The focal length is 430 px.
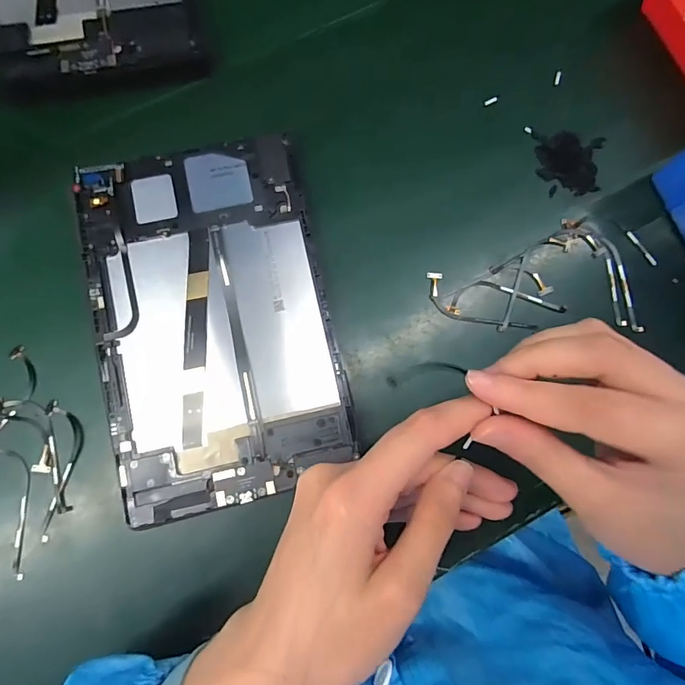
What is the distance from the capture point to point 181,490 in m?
0.271

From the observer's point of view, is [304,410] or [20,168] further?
[20,168]

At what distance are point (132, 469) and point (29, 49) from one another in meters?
0.298

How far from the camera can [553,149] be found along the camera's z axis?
1.067 feet

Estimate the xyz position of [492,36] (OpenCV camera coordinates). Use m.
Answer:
(0.120, -0.244, 0.346)

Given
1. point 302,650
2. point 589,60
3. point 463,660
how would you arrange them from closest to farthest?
point 302,650 < point 463,660 < point 589,60

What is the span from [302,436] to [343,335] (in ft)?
0.249

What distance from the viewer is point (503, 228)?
0.320m

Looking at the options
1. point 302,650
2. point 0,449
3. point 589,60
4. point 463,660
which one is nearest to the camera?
point 302,650

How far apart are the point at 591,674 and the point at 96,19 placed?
0.513 meters

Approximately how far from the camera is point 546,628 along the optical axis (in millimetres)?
260

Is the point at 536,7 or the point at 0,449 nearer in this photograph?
the point at 0,449

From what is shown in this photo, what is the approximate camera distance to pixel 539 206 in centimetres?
32.1

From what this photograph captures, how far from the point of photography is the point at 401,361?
302 millimetres

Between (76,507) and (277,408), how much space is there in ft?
0.482

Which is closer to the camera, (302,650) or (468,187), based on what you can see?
(302,650)

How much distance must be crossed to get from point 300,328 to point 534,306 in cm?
16.9

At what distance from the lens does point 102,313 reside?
0.942 feet

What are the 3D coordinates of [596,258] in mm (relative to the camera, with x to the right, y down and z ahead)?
(189, -62, 315)

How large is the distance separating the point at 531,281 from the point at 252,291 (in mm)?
199

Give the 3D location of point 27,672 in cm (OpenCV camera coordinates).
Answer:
(-19.6, 20.5, 26.8)

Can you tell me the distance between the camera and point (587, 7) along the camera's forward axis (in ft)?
1.122

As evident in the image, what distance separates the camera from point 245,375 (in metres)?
0.280
